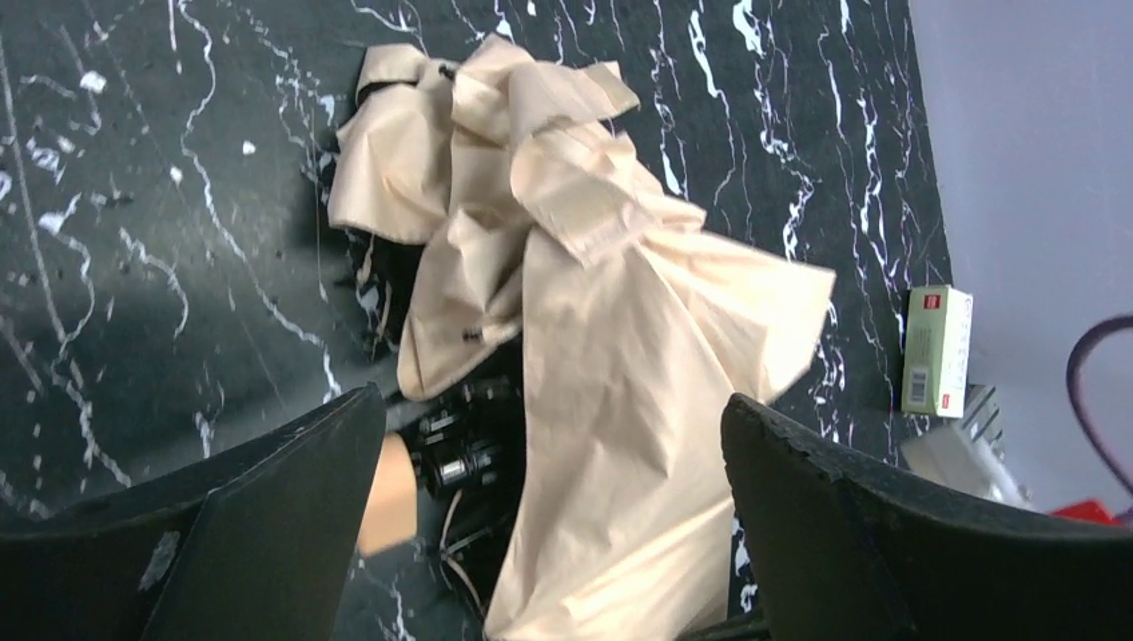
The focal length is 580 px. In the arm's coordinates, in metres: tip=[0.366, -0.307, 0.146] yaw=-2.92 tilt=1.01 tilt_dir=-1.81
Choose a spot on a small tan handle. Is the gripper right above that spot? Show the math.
Small tan handle: pixel (388, 528)
Where the gripper would land: (431, 373)
Gap right in the picture ~ -0.009 m
Gap up in the picture ~ -0.062 m
Picture right, in the arm's axes = (cos(yaw), sin(yaw)) = (cos(-2.92), sin(-2.92)) = (-0.976, -0.220)
Picture up, in the arm's axes = (-sin(yaw), cos(yaw)) = (0.220, -0.976)
Move = gap right * picture right + gap up * picture up = -0.009 * (-0.976, -0.220) + (-0.062) * (0.220, -0.976) = (-0.005, 0.062) m
Target = tip + move = (0.366, -0.307) + (-0.005, 0.062) = (0.361, -0.245) m
Distance to move = sqrt((-0.005)**2 + 0.062**2) = 0.062 m
Lined up (within 0.02 m)? 0.062 >= 0.02, so no
